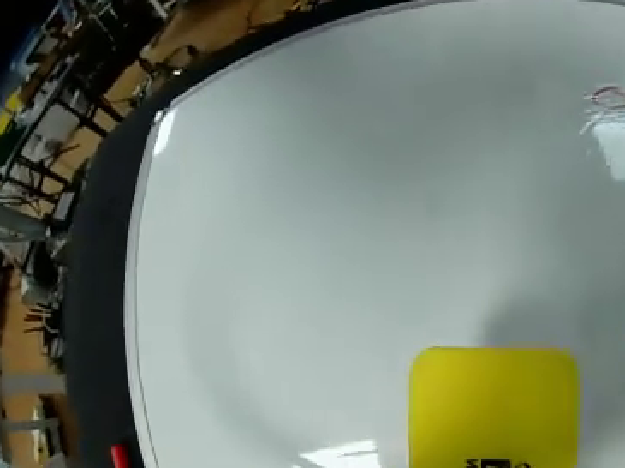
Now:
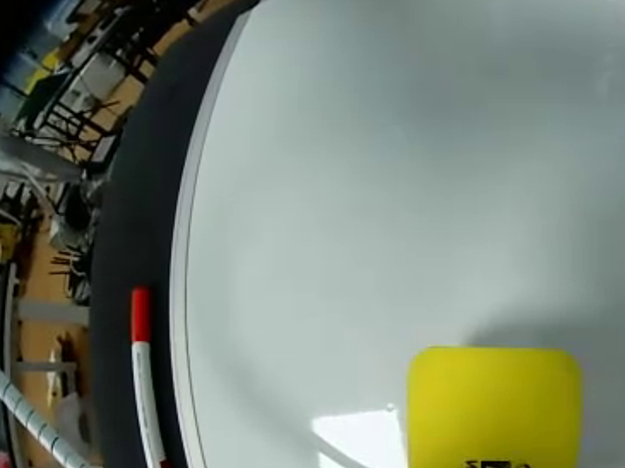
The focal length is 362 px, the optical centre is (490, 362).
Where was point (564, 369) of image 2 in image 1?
moved
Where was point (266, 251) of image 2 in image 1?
[211, 439]
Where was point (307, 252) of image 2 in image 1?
[243, 446]
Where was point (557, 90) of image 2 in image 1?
[439, 252]
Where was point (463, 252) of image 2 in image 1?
[362, 454]
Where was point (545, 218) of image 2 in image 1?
hidden
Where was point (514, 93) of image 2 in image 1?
[395, 265]
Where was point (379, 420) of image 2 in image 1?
out of view
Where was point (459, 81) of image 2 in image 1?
[342, 253]
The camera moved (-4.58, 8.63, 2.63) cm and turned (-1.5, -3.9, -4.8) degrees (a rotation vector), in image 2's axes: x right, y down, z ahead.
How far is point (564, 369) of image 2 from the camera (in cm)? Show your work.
Match in image 1: it moved, so can't triangulate
Estimated depth ≈ 9.8 cm
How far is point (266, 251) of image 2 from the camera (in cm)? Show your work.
Match in image 1: (211, 439)
Lens distortion: too large to triangulate
Estimated depth ≈ 15.5 cm
